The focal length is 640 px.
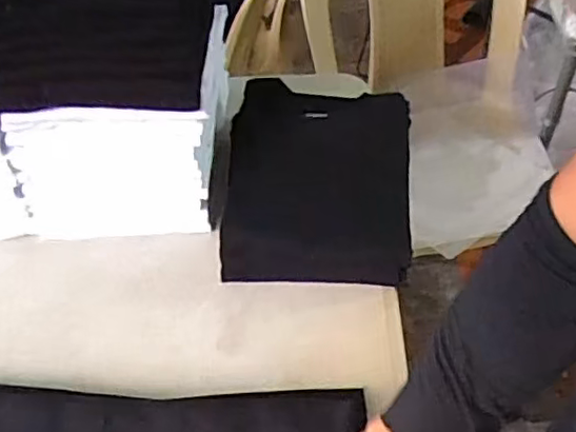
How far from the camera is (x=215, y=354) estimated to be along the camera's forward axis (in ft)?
2.19

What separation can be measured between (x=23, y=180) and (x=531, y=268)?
0.54 m

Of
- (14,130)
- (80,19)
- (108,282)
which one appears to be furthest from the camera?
(108,282)

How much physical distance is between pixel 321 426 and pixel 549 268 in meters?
0.28

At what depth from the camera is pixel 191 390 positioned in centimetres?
64.4

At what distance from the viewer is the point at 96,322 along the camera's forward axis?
70.1 centimetres

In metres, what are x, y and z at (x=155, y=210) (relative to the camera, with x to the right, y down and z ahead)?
(-0.156, -0.007, 0.760)

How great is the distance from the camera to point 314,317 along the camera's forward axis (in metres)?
0.70

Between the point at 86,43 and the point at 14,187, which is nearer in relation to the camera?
the point at 86,43

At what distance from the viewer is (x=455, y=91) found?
1390 mm

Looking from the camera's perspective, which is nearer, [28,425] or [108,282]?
[28,425]

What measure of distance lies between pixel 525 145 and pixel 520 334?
0.96 metres

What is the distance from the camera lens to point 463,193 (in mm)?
1230

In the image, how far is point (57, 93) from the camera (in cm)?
62.8

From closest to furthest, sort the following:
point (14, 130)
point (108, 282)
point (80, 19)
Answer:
point (80, 19)
point (14, 130)
point (108, 282)

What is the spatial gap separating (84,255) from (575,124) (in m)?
1.42

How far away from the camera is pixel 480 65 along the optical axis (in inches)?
53.96

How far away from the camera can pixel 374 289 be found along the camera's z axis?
2.326 feet

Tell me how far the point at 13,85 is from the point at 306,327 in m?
0.38

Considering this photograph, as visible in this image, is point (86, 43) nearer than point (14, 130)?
Yes

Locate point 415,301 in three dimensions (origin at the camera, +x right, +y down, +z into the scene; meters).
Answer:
(0.317, 0.214, 1.602)

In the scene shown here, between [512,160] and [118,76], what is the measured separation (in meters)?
0.89

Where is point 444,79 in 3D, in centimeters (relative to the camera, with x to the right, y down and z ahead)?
(34.2, -29.7, 140.2)
